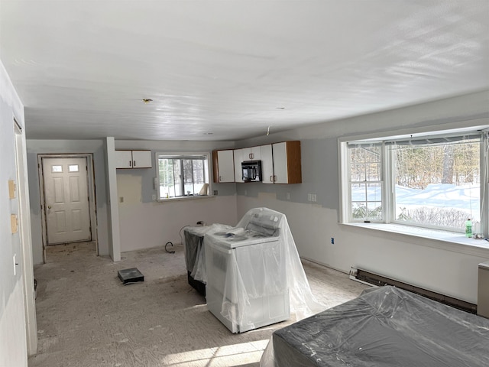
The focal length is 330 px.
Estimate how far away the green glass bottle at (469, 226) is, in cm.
382.2
